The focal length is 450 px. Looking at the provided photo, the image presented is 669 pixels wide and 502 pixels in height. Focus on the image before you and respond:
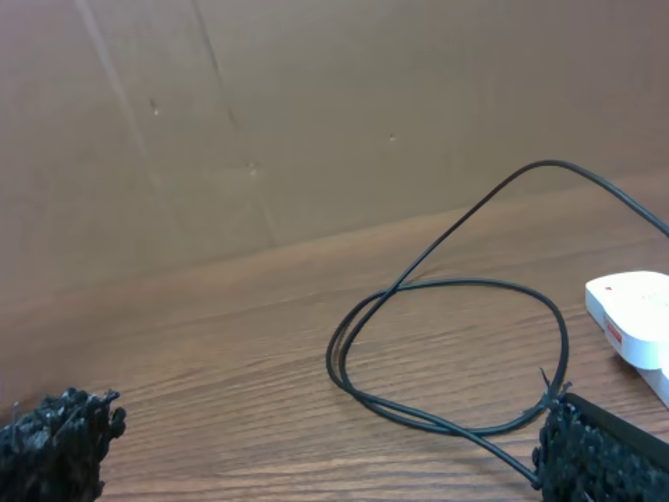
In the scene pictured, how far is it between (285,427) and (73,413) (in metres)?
0.283

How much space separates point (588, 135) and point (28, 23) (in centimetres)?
71.7

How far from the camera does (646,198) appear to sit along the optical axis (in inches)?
20.12

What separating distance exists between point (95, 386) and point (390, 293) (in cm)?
31.9

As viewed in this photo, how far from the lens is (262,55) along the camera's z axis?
554 mm

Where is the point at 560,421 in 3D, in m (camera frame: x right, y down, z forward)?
(0.045, 0.034, 0.090)

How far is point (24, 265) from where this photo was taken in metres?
0.711

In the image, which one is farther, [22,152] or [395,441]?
[22,152]

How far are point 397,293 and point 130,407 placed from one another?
27.9 cm

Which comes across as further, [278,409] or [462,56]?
[462,56]

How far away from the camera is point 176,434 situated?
0.367 meters

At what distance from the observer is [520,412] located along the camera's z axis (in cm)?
30.1

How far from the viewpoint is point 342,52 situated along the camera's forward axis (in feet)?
1.797

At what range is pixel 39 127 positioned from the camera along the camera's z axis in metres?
0.611

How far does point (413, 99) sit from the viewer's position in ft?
1.856

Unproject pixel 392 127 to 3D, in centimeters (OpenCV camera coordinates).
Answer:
(7.5, -15.9, 58.2)

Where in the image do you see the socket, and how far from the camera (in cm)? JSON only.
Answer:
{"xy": [648, 329], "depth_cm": 27.2}

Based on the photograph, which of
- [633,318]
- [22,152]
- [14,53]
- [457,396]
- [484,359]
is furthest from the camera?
[22,152]
